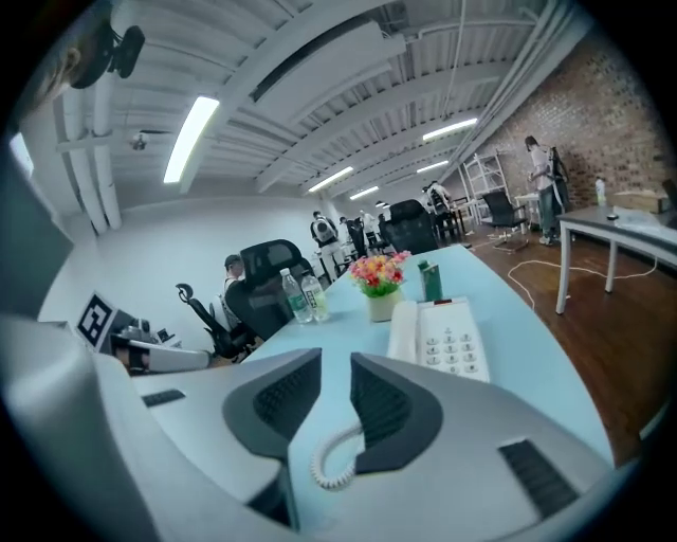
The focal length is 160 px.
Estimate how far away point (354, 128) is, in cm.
261.5
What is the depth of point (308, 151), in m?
2.482
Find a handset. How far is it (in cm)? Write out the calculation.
Location: (405, 330)
Endpoints: (390, 331), (417, 332)
Size in pixels = sqrt((417 - 390)^2 + (332 - 331)^2) = 27 px
Physical size ≈ 5.2 cm
Distance = focal length * physical size / size in pixels = 160 * 5.2 / 27 = 30.8 cm
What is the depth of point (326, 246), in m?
3.346
